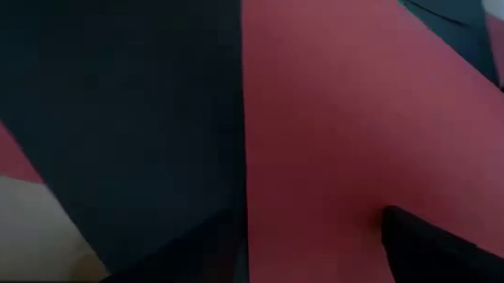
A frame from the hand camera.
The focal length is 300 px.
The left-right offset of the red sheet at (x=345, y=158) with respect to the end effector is 0.6 inches right.
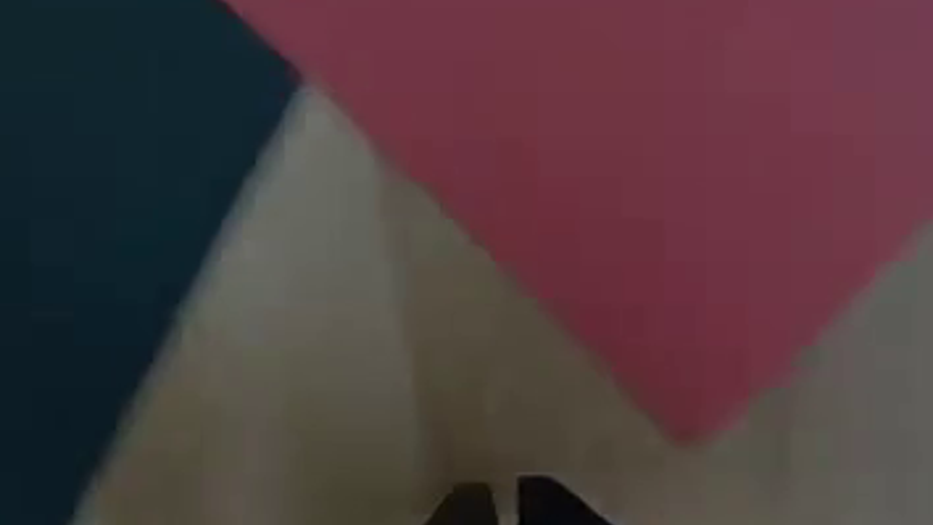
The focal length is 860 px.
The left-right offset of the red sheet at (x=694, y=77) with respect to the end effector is 1.0 inches right.
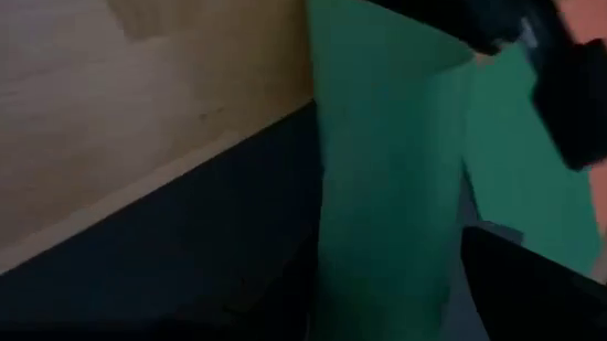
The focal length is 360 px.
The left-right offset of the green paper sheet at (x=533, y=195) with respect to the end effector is 6.3 inches right.
